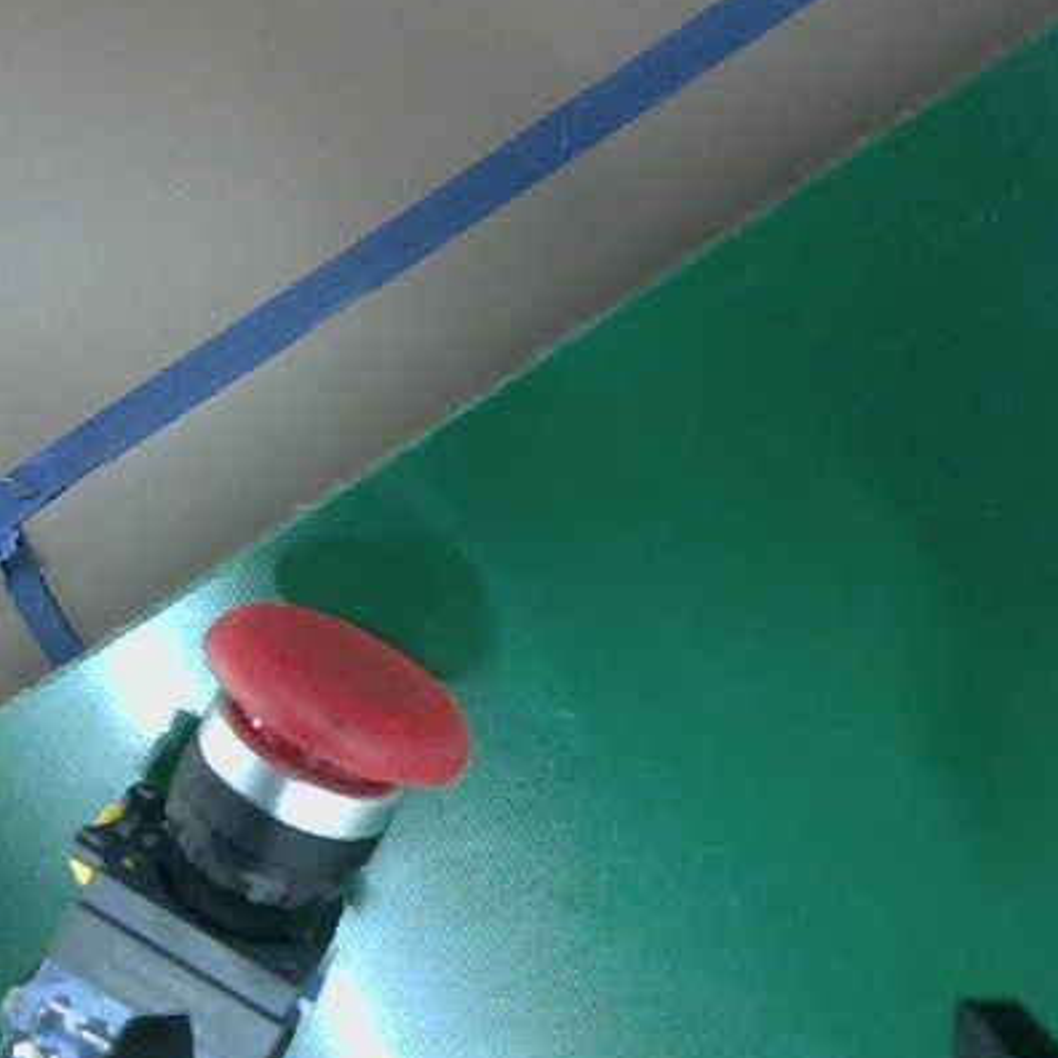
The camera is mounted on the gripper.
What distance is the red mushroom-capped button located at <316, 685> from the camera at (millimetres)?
165 millimetres
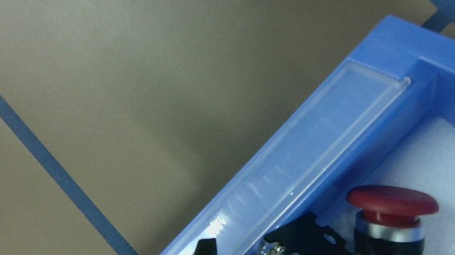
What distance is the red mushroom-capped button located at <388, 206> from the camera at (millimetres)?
156 millimetres
